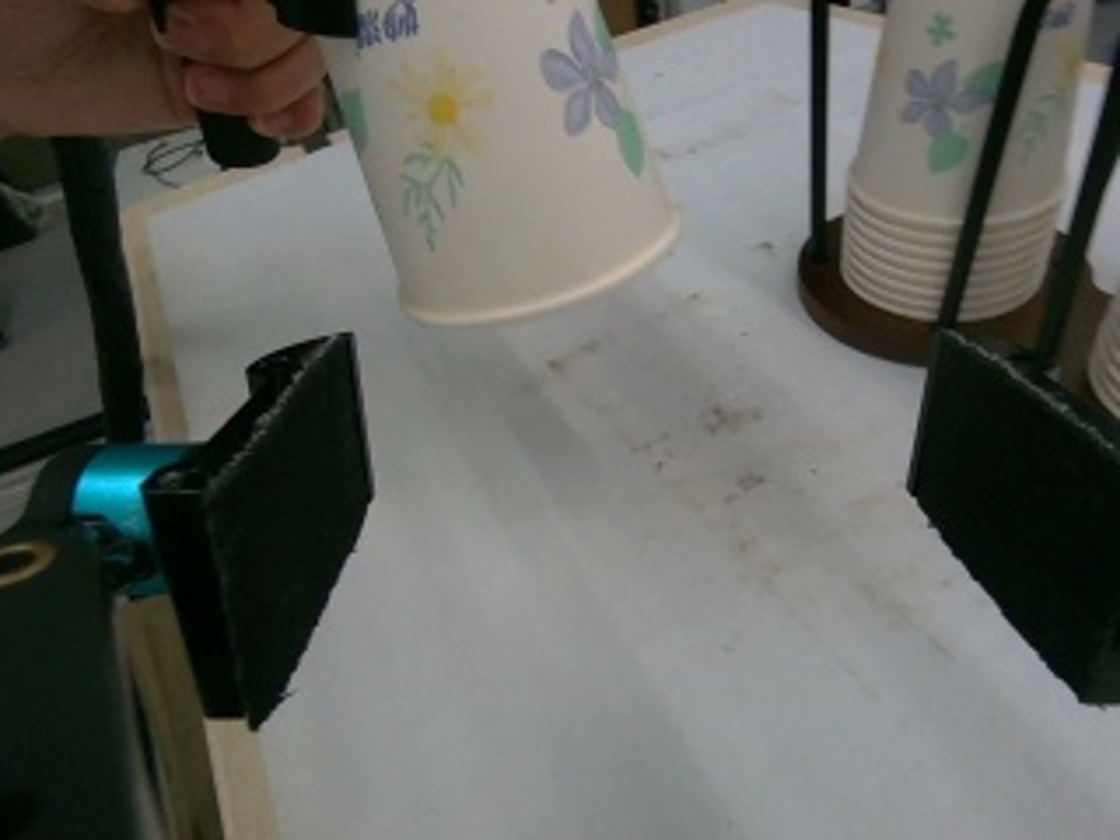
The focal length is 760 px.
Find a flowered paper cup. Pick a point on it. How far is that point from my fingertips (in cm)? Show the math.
Where the fingertips would meet: pixel (640, 463), depth ≈ 11.2 cm
Flowered paper cup: pixel (526, 211), depth ≈ 15.0 cm
Ahead = object depth - fingertip depth = 15.0 - 11.2 = 3.8 cm
Right of the fingertips ≈ -1.9 cm
Down from the fingertips ≈ -4.7 cm
Distance = √(ahead² + right² + down²) = √(3.8² + (-1.9)² + (-4.7)²) = 6.3 cm
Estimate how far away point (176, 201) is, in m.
0.499
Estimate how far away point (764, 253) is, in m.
0.345
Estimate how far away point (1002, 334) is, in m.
0.261
